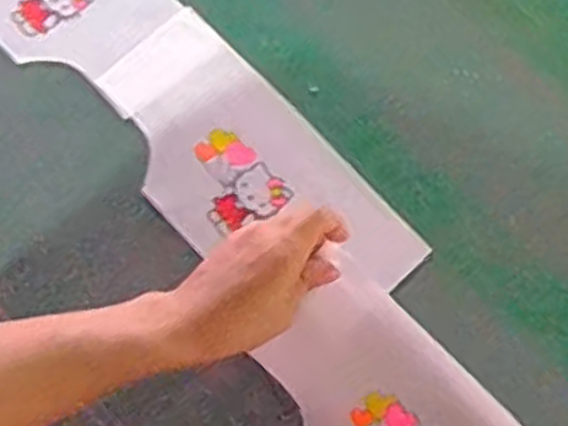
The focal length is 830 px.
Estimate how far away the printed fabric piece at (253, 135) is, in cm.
66.1
